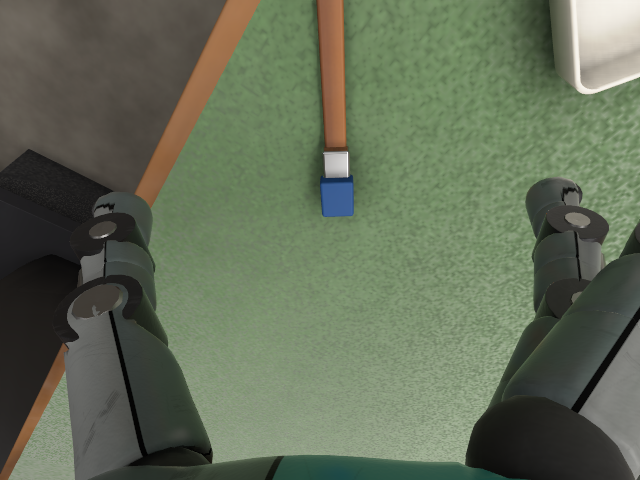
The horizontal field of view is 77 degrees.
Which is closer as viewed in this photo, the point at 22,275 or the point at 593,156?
the point at 593,156

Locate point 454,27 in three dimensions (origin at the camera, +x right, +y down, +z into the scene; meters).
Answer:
(0.072, -0.115, 0.217)

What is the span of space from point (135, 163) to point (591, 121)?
1153 millimetres

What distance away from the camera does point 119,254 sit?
0.318 ft

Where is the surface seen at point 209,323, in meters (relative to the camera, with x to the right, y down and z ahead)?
(-0.108, 0.081, 0.392)

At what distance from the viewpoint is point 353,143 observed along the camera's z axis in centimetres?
26.3

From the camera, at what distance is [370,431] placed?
0.53m

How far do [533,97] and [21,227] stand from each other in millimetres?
1184

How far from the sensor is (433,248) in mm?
320

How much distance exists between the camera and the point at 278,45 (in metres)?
0.23

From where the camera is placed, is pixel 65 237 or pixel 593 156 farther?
pixel 65 237

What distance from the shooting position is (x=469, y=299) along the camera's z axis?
0.36m

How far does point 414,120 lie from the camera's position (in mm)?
252

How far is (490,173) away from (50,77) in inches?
44.58

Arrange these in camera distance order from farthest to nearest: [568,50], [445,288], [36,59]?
1. [36,59]
2. [445,288]
3. [568,50]

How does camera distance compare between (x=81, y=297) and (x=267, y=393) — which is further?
(x=267, y=393)

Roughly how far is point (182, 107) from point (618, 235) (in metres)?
0.33

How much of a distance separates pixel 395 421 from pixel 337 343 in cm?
18.0

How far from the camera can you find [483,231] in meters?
0.31

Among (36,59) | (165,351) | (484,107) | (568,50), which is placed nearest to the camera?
(165,351)

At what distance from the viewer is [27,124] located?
108.8 centimetres

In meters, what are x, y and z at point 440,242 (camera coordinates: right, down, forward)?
(0.094, 0.002, 0.315)

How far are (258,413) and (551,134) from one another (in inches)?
17.44
